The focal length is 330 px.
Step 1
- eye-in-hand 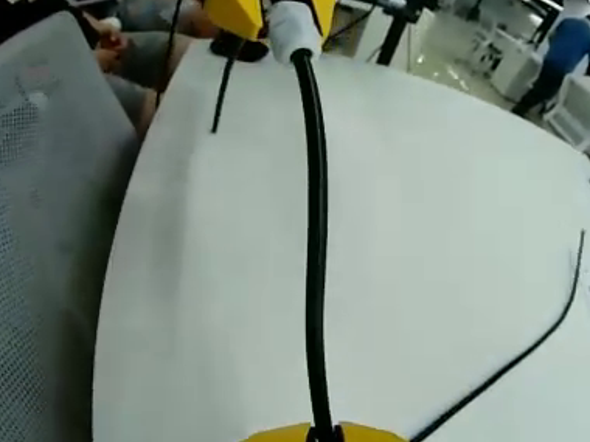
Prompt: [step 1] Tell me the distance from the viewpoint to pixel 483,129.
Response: 54.9 cm

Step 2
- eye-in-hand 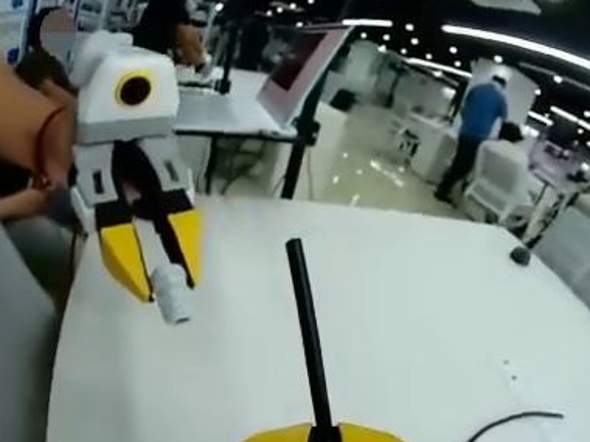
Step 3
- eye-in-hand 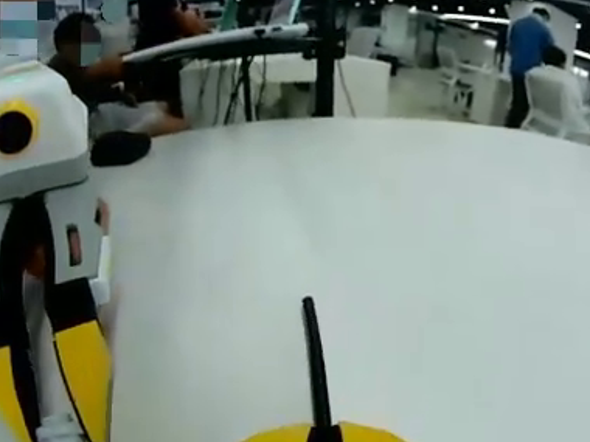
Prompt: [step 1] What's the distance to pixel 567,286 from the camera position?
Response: 33.2 cm

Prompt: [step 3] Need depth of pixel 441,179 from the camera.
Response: 32.3 cm

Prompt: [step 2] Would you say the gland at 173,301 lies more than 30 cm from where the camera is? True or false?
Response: False

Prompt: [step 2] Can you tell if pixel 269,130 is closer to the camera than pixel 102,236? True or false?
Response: False

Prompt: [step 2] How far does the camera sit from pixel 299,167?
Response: 81.8 cm

